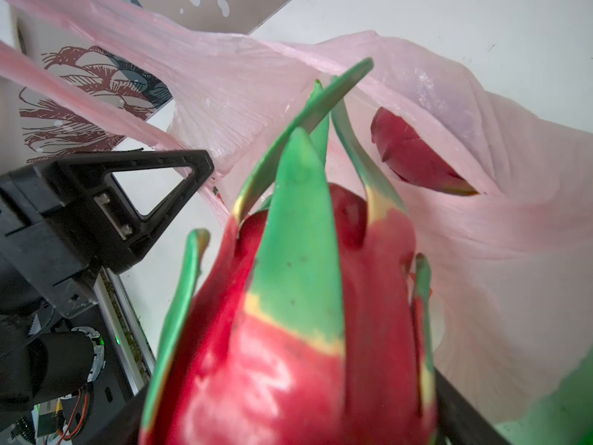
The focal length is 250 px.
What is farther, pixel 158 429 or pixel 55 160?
pixel 55 160

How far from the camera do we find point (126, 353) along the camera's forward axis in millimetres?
303

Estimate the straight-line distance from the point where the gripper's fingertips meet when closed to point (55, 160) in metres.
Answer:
0.14

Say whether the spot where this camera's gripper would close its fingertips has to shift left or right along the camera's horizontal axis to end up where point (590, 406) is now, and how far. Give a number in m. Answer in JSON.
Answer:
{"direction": "right", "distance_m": 0.248}

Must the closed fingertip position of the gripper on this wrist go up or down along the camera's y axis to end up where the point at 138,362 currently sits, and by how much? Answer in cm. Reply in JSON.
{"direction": "down", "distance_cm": 10.9}

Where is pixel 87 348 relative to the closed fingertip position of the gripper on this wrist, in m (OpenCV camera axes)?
(-0.237, 0.085, 0.191)

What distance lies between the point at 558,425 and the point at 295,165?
12.29 inches

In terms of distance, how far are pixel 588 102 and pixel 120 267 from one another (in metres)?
0.48

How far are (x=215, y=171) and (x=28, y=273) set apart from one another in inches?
4.40

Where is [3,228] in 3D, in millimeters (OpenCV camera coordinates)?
(-124, 3, 106)

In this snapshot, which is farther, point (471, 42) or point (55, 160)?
point (471, 42)

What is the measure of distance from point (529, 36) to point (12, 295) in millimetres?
548

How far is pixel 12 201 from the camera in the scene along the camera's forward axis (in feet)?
0.35

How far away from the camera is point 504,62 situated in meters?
0.31

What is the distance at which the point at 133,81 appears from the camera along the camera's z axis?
1.383ft

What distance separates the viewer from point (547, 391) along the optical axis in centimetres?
21.9

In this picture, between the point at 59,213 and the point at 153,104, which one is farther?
the point at 153,104

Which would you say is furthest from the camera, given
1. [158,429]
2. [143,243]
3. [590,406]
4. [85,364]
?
[85,364]

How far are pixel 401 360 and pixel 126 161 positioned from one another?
16.6cm

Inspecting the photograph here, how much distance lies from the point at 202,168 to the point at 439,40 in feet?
1.21

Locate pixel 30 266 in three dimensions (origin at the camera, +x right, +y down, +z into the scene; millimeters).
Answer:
(-118, 18, 111)

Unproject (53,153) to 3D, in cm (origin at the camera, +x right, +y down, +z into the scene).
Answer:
(-41.0, -11.0, 42.0)

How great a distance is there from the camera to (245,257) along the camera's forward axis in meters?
0.07

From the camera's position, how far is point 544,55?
30.3 centimetres

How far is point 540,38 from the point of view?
0.31 meters

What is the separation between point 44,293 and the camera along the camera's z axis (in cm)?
11.5

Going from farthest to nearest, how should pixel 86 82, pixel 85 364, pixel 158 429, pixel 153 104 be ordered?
pixel 153 104
pixel 86 82
pixel 85 364
pixel 158 429
